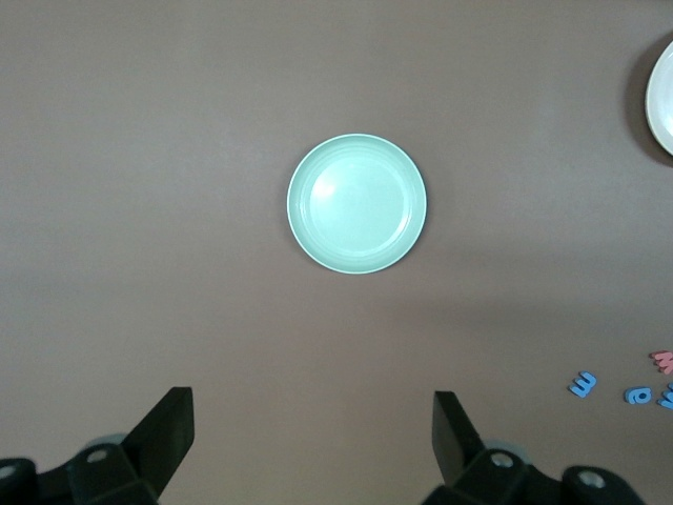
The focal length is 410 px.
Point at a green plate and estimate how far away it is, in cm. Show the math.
Pixel: (355, 194)
Edge pixels: (356, 134), (356, 273)
Size in the image = 273 − 134 = 139 px
True size ≈ 19.9 cm
Depth = focal length × true size ÷ size in the image = 410 × 19.9 ÷ 139 = 58.7 cm
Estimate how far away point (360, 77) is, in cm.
58.7
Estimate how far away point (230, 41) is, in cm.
58.9
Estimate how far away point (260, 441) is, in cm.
66.6
